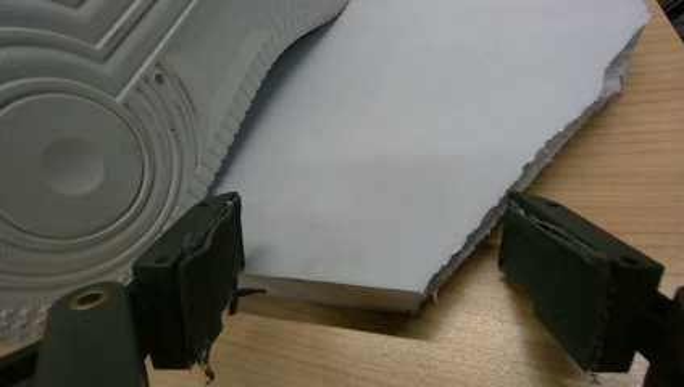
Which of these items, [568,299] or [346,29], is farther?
[346,29]

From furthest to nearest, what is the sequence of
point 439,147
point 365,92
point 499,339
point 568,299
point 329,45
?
1. point 329,45
2. point 365,92
3. point 439,147
4. point 499,339
5. point 568,299

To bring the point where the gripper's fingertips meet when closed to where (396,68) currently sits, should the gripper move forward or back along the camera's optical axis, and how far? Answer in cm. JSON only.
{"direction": "forward", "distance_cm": 3.6}

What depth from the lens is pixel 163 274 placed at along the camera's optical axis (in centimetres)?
6.3

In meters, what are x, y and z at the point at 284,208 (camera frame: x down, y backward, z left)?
(0.005, -0.121, 0.019)

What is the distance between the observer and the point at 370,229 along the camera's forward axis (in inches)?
4.22

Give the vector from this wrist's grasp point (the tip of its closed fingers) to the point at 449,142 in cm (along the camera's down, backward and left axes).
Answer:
(-2.3, -0.5, -2.7)

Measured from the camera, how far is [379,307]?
0.347ft

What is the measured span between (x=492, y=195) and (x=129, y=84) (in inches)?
4.21

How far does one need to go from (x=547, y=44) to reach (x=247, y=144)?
0.123 meters

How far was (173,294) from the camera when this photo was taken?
0.064 m

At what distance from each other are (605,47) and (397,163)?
84mm

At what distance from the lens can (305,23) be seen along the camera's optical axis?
164 mm

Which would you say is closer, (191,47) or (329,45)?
(191,47)

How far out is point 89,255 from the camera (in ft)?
0.308

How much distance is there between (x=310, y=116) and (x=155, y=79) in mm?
60

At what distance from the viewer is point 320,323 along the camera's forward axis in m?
0.111

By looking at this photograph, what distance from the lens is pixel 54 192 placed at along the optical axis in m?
0.084

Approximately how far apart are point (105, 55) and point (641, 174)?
162 mm

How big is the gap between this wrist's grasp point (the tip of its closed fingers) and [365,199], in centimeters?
0.5

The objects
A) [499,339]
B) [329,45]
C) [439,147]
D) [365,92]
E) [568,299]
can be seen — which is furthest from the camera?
[329,45]

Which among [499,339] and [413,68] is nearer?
[499,339]

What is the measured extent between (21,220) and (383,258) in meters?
0.089

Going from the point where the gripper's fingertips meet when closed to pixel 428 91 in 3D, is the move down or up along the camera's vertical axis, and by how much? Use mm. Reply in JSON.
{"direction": "up", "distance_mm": 46}

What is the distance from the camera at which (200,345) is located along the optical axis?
0.071 meters

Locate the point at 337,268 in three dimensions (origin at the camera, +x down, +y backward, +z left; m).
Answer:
(0.022, -0.103, 0.001)

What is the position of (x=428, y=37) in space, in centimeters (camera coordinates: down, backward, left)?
(-6.8, -15.4, -3.8)
